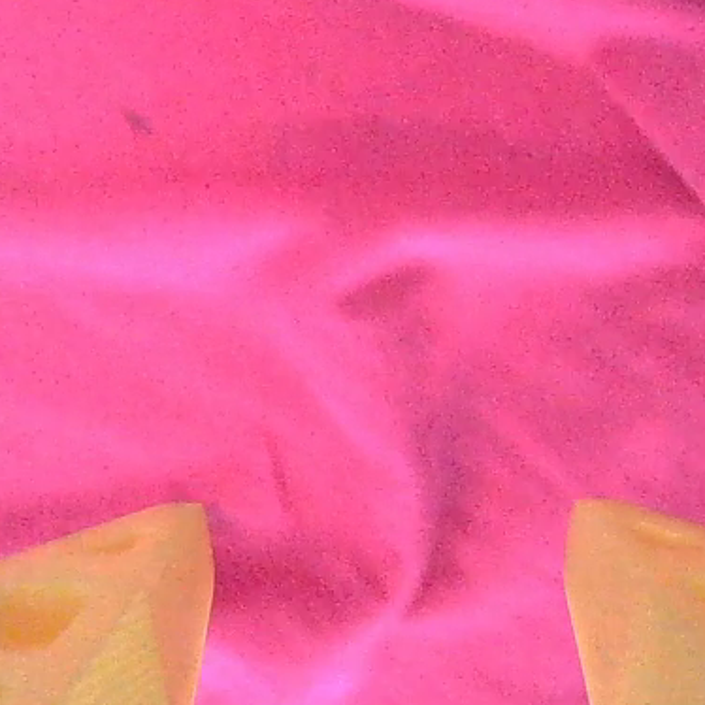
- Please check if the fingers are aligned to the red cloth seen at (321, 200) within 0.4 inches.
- no
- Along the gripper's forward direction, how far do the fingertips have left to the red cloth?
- 2.4 inches
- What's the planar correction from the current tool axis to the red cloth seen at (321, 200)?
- 0.5 inches left, then 0.9 inches up
